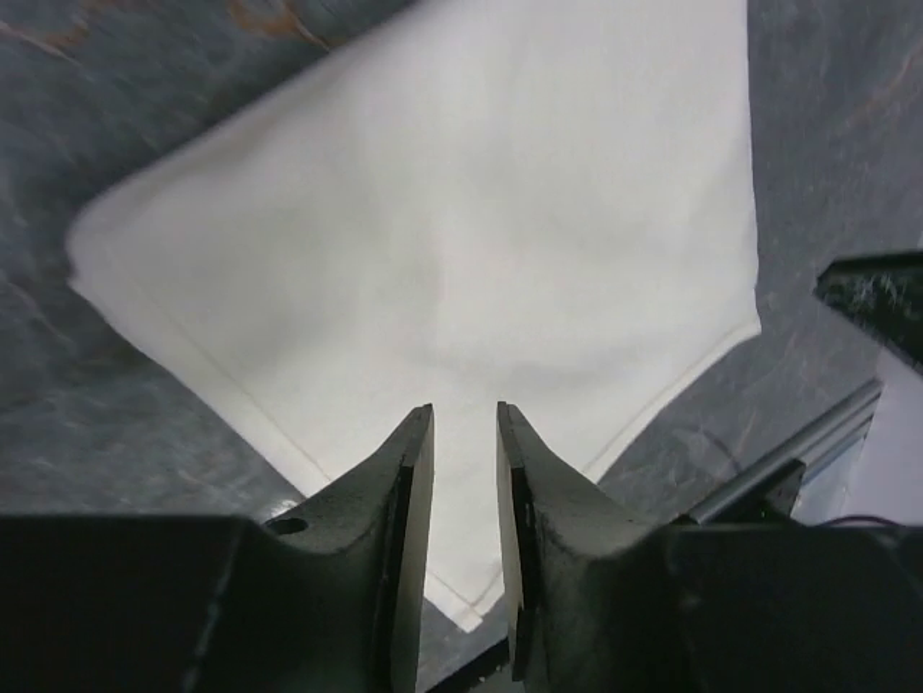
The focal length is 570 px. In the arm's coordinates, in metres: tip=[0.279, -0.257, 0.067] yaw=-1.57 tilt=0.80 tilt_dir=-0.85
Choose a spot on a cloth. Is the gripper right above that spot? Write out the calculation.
Cloth: pixel (488, 208)
Where the gripper would land: (359, 352)
Error right in the picture ≈ 0.053 m
Error up in the picture ≈ 0.044 m
Picture right, in the arm's axes = (cos(yaw), sin(yaw)) = (cos(-1.57), sin(-1.57)) = (0.001, -1.000)
Picture up, in the arm's axes = (-sin(yaw), cos(yaw)) = (1.000, 0.001)
Move = error right × picture right + error up × picture up = 0.053 × (0.001, -1.000) + 0.044 × (1.000, 0.001) = (0.044, -0.053) m
Target = tip + move = (0.279, -0.257) + (0.044, -0.053) = (0.323, -0.310) m
Distance to move = √(0.044² + (-0.053)²) = 0.069 m
Lined up (within 0.02 m)? 0.069 ≥ 0.02, so no
